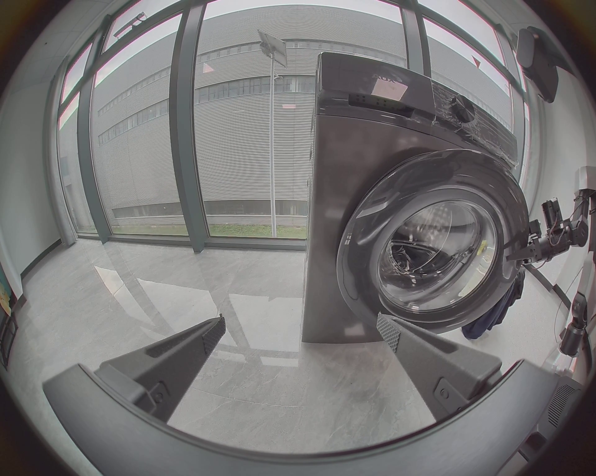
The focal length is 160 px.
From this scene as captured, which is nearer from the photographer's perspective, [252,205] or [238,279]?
[238,279]

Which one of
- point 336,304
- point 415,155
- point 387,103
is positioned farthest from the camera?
point 336,304

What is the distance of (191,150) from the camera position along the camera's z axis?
88.0cm

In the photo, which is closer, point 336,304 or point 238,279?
point 336,304

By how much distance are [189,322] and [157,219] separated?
1.044 metres

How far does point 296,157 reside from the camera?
3.062 ft

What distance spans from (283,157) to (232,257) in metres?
0.754

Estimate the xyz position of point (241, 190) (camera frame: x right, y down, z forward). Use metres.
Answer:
(-0.381, -0.324, 1.045)

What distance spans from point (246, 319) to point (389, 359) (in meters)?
0.635

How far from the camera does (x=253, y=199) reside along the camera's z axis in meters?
1.076

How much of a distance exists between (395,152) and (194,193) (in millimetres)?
1182

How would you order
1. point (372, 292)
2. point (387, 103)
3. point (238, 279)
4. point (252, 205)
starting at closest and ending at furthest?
1. point (387, 103)
2. point (372, 292)
3. point (238, 279)
4. point (252, 205)

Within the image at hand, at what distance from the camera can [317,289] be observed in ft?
1.350

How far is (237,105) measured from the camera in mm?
775

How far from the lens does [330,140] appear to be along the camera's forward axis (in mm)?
246

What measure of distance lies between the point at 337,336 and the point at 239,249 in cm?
92.4

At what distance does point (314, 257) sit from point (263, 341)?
1.537ft

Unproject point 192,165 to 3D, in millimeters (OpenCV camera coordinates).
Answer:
(-712, -495, 919)

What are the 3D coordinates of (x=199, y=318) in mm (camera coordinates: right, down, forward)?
(-460, 382, 641)

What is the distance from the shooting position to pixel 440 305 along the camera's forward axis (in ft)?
1.228

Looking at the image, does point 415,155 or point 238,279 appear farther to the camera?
point 238,279

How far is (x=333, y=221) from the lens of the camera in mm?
319

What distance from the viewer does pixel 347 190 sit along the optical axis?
28.7 centimetres
